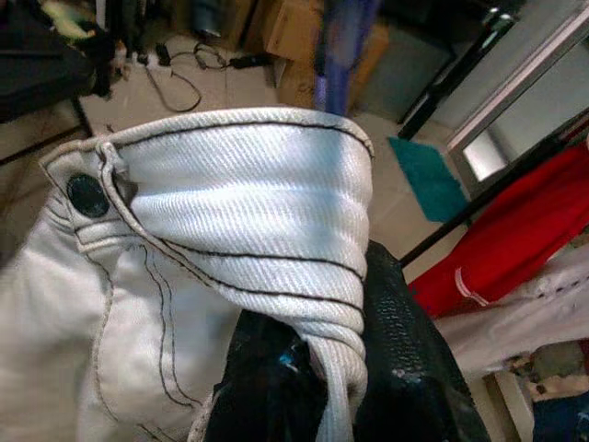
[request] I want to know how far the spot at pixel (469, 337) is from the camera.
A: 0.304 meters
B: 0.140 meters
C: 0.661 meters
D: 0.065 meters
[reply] C
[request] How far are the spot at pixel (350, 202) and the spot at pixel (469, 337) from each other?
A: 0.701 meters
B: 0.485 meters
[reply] A
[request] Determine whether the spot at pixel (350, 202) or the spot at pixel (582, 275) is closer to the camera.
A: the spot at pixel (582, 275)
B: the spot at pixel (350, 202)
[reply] B
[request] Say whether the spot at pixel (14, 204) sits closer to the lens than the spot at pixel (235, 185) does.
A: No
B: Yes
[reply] A
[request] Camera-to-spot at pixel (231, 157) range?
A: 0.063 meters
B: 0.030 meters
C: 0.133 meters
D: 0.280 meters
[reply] A
